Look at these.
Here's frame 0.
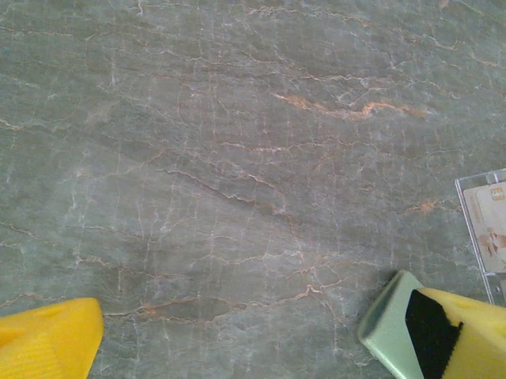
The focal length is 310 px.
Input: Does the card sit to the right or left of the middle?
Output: right
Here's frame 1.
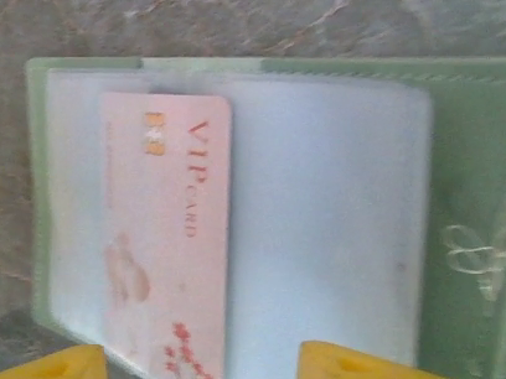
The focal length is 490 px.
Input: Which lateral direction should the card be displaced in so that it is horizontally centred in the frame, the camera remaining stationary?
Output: right
